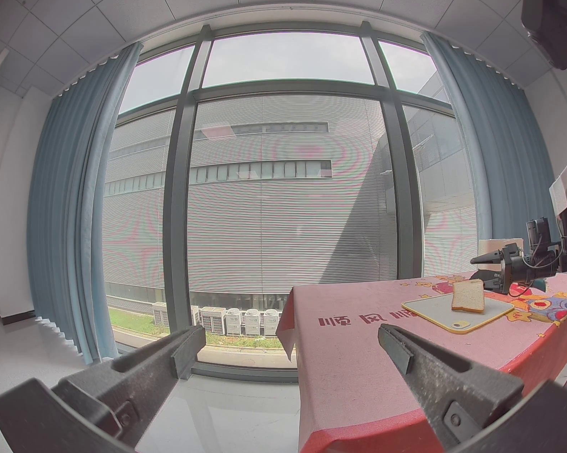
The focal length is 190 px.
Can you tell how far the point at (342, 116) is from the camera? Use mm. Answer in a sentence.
In camera coordinates, the point at (342, 116) has a depth of 1129 mm.
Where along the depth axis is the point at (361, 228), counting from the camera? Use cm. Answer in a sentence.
The point at (361, 228) lies at roughly 106.8 cm from the camera.
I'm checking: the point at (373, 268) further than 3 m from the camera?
No.
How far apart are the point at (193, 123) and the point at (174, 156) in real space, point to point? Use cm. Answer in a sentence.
The segment joining the point at (193, 123) and the point at (174, 156) has a length of 31.3 cm.
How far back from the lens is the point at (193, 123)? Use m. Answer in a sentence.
From the viewpoint of this photo, the point at (193, 123) is 1.099 m away.
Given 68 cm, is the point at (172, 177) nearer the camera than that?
No.
